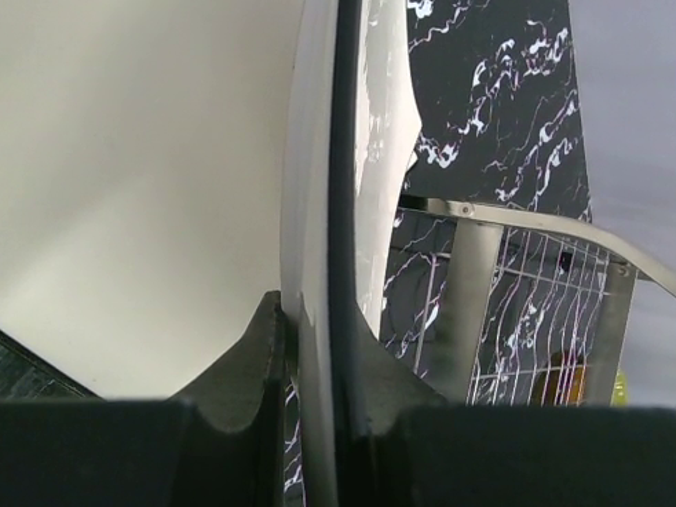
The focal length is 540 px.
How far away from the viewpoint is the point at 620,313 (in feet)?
1.960

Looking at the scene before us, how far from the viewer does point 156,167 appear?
0.227 meters

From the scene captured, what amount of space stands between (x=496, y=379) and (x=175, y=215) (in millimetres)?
408

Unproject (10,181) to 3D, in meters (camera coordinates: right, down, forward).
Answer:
(-0.117, -0.026, 0.185)

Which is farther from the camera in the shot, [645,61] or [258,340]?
[645,61]

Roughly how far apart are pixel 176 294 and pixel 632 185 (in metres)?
0.576

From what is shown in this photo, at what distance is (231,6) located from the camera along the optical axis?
0.241 m

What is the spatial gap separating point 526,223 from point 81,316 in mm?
224

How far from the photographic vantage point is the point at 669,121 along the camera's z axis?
553mm

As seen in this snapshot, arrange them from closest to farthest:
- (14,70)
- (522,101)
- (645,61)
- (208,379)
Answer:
(208,379) → (14,70) → (522,101) → (645,61)

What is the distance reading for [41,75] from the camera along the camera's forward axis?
0.187 meters

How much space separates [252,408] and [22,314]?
0.527 feet

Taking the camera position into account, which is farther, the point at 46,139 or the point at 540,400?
the point at 540,400

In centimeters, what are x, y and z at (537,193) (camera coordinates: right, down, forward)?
(20.3, -6.1, 54.9)

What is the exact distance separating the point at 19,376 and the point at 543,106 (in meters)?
0.494

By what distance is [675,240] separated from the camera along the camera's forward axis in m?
0.645

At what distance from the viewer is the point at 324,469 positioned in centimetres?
8.1

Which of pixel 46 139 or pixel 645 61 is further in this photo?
pixel 645 61

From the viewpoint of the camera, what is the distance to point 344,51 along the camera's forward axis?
0.093 meters

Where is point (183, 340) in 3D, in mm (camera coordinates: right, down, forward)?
(-73, 41, 253)

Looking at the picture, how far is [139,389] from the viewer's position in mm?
238

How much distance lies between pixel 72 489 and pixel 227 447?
0.91 inches

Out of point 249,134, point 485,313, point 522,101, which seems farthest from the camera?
point 522,101
